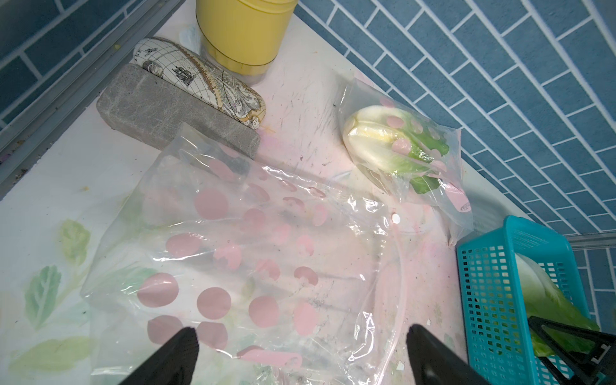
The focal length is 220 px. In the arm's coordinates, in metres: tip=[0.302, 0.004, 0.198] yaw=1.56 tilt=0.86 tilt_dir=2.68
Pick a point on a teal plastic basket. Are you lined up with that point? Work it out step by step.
Teal plastic basket: at (501, 356)
Where the gripper would land if it went straight down: (229, 293)
Error right in the image ≈ 0.413 m
Error up in the image ≈ -0.099 m
Image right, in the arm's axes = (cos(yaw), sin(yaw)) = (cos(1.56), sin(1.56)) = (0.011, 1.000)
Image up, in the arm's axes = (-sin(yaw), cos(yaw)) = (-1.000, 0.011)
Move = error right × image right + error up × image up = 0.413 × (0.011, 1.000) + (-0.099) × (-1.000, 0.011) = (0.104, 0.412) m
Goal = tip + move = (0.302, 0.004) + (0.104, 0.412) = (0.406, 0.416) m
Distance to move = √(0.104² + 0.412²) = 0.425 m
Lined up (within 0.02 m)? 0.425 ≥ 0.02, so no
